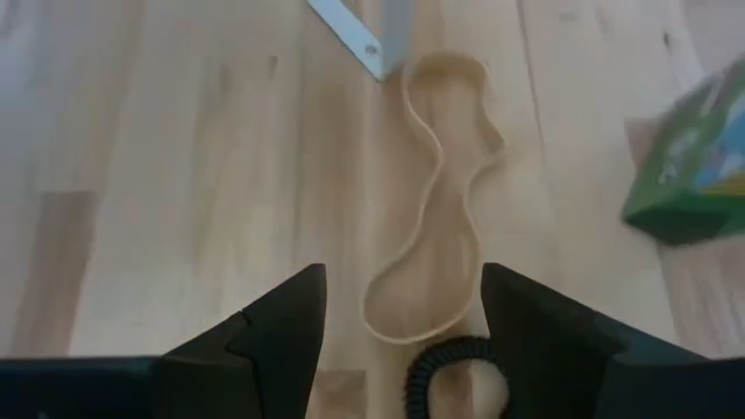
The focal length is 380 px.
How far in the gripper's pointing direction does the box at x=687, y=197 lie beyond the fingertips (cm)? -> About 3.8cm.
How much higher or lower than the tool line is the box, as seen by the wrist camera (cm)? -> 1.3cm up in the wrist view.
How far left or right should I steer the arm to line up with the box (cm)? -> 10.8cm to the right or so.
